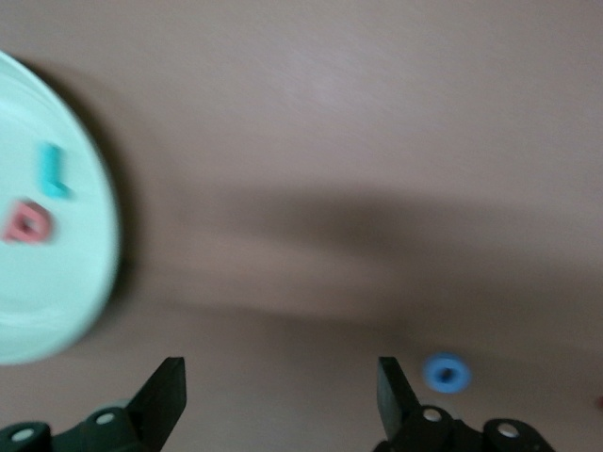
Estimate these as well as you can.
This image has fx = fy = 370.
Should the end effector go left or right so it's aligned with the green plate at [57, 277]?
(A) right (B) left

B

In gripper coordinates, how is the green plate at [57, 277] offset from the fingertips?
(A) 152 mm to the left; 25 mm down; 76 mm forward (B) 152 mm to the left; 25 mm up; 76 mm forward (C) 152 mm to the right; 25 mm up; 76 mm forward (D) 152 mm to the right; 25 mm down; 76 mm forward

B

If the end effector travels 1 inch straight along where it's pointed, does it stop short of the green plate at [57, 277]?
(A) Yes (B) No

A

